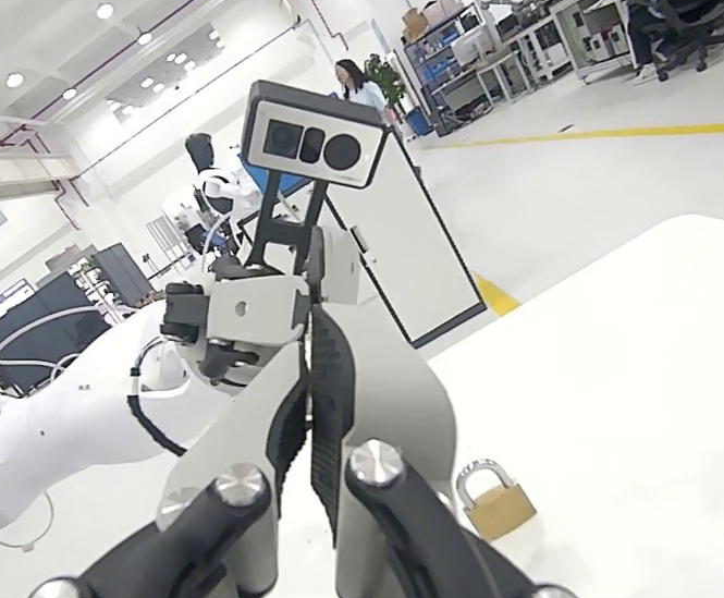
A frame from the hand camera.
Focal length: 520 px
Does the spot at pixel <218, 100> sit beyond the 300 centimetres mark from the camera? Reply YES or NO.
YES
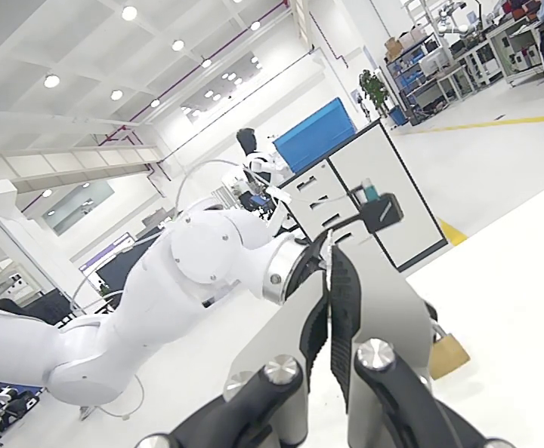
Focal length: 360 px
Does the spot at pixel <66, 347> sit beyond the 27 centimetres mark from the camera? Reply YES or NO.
YES
